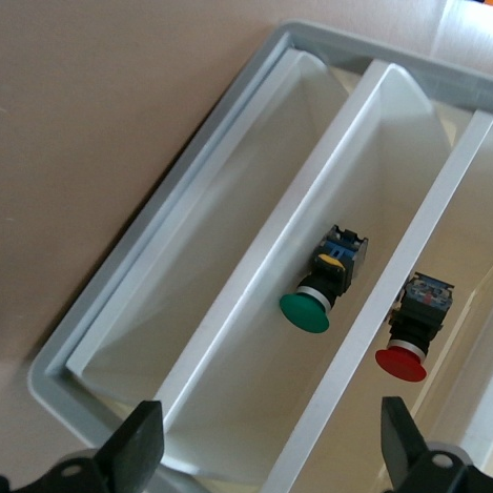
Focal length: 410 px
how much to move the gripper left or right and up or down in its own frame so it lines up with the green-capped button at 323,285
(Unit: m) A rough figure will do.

Right by 0.03 m, up by 0.03 m.

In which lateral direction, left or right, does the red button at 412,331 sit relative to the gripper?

Right.

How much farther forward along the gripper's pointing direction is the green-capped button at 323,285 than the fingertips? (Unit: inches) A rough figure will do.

About 5 in.

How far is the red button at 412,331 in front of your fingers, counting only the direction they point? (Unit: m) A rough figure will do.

About 0.13 m.

